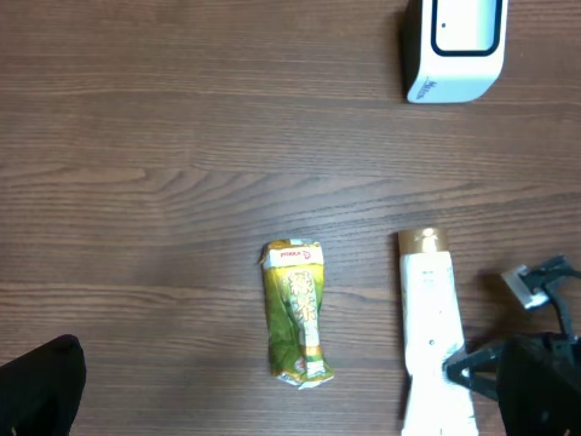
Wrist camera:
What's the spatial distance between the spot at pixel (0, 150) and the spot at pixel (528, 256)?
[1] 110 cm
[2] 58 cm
[2] 58 cm

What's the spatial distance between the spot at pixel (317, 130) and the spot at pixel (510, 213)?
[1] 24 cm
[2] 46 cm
[1] 24 cm

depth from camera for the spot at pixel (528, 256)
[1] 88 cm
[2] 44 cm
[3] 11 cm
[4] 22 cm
[2] 44 cm

